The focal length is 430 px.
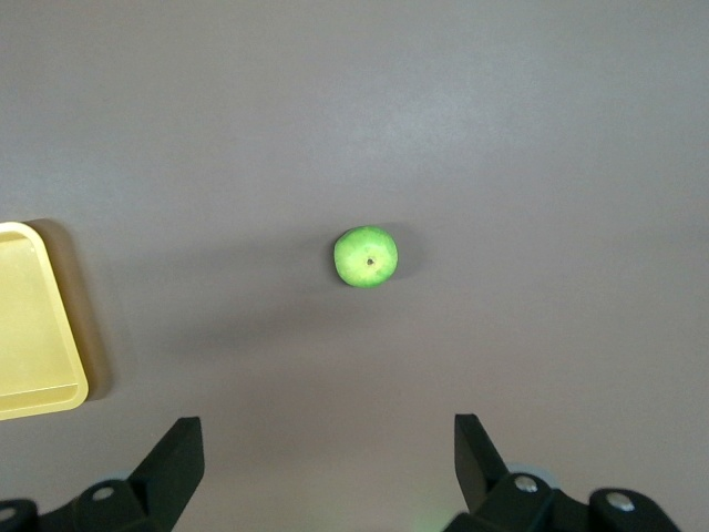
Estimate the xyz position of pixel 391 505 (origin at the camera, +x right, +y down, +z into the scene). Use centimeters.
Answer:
(5.3, 36.9, 66.0)

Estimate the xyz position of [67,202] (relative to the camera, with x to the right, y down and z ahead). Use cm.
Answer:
(-37.9, -8.6, 55.5)

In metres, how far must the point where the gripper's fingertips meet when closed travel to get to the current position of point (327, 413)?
0.487

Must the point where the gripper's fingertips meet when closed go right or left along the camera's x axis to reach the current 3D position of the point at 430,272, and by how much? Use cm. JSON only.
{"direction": "right", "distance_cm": 10.9}

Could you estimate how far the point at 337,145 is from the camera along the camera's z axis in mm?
541

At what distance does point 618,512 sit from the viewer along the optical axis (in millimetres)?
91

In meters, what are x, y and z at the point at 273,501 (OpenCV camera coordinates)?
(-0.130, 0.361, 0.658)

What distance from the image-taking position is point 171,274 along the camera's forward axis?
0.578 meters

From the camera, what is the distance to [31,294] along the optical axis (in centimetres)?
58.1

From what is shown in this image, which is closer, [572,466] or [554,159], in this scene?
[554,159]

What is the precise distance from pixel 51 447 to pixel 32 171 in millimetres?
406

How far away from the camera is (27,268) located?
22.55 inches

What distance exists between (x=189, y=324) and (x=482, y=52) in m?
0.518

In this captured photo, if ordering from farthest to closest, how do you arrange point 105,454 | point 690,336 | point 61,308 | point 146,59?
point 105,454, point 690,336, point 61,308, point 146,59

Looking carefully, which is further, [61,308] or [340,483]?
[340,483]

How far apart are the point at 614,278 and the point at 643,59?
0.276 m

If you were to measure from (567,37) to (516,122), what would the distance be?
112 millimetres

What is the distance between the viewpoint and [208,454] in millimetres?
640

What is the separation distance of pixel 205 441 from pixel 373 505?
0.906 feet

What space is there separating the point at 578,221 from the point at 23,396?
810mm

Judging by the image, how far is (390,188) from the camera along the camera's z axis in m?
0.553

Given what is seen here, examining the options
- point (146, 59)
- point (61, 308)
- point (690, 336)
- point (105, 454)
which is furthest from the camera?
point (105, 454)

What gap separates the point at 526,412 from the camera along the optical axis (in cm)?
62.4

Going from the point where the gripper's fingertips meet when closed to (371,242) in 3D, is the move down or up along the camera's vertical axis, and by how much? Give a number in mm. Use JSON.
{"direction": "up", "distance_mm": 90}

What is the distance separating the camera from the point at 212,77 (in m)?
0.522

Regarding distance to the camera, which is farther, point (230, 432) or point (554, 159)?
point (230, 432)

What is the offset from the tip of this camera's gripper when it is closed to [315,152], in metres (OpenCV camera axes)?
(-0.042, -0.206, 0.379)
